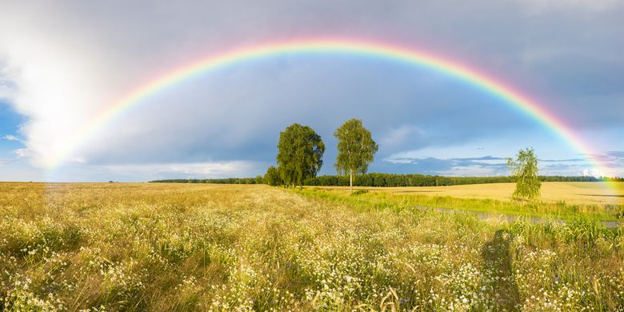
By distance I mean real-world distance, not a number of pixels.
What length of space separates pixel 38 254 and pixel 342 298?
751cm

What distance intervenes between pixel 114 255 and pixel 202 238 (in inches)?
93.5

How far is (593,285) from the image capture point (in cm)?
523

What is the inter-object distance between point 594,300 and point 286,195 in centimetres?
3166

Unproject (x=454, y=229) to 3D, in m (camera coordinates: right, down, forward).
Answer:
(5.98, 3.06, 11.90)

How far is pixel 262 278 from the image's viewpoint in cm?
514

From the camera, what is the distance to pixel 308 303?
448 cm

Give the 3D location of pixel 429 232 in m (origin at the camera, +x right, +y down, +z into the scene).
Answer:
(4.43, 2.89, 10.76)

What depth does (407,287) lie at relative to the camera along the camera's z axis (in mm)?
5301

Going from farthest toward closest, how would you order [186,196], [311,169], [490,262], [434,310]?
[311,169] > [186,196] > [490,262] > [434,310]

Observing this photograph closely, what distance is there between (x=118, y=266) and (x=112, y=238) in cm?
317

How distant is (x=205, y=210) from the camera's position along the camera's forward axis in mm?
16156

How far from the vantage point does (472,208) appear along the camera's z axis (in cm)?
2709

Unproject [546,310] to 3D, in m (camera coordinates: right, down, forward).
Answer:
(3.36, 2.21, 4.07)

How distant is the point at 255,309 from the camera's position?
460 cm

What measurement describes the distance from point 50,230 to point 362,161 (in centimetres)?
4378

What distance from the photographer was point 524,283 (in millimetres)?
5348

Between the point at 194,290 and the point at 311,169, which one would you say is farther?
the point at 311,169

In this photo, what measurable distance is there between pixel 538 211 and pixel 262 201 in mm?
23477

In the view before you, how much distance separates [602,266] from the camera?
22.0ft

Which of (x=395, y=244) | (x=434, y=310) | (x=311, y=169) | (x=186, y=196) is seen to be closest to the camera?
(x=434, y=310)

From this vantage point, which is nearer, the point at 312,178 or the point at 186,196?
the point at 186,196

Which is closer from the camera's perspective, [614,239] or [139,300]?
[139,300]
